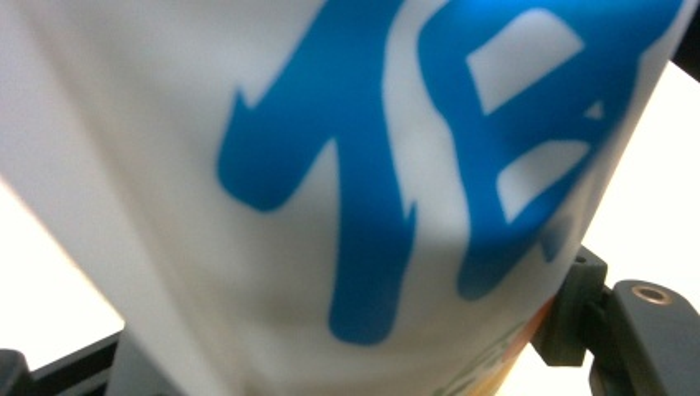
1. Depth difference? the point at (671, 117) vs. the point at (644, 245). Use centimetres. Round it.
9
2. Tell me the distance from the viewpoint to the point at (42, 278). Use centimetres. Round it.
16
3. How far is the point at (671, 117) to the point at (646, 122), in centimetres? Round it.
2
